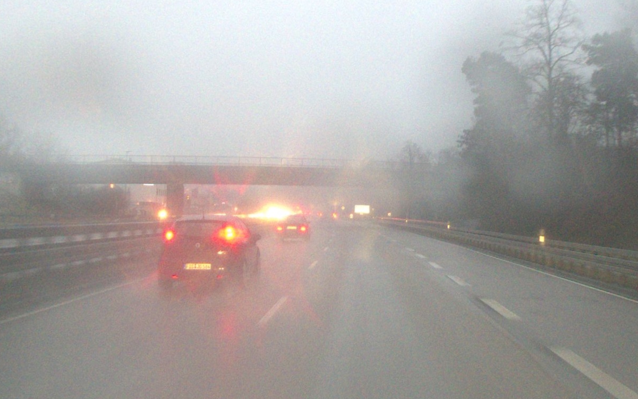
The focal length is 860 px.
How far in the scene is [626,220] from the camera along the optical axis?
39.6 meters

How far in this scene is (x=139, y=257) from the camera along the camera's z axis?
50.0 feet

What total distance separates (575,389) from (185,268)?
915cm

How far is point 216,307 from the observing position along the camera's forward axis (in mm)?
15324

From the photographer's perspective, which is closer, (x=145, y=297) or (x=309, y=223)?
(x=145, y=297)

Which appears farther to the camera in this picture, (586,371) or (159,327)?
(159,327)

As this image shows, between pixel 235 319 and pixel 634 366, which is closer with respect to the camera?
pixel 634 366

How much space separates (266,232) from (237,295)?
2864 centimetres

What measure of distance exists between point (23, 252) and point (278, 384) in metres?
10.3

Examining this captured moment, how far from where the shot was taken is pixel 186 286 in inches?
602

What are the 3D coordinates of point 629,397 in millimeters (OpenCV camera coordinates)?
(2670, 1629, 7178)

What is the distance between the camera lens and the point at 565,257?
96.4ft

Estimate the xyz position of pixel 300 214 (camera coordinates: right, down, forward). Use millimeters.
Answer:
(-931, 756, 44141)

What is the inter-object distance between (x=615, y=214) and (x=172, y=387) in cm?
3635

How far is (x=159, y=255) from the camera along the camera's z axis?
50.2ft

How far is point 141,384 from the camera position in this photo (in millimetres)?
7821

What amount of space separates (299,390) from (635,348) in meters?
4.82

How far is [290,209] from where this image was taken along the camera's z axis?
44.4m

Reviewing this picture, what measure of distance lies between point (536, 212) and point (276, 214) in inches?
685

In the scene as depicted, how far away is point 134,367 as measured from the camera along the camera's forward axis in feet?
28.6

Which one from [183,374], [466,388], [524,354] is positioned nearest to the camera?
[466,388]

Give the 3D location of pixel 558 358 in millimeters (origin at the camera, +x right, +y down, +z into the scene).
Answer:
(2614, 1663, 9183)

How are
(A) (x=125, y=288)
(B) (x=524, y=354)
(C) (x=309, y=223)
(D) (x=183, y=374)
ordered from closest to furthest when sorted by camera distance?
(D) (x=183, y=374) < (B) (x=524, y=354) < (A) (x=125, y=288) < (C) (x=309, y=223)
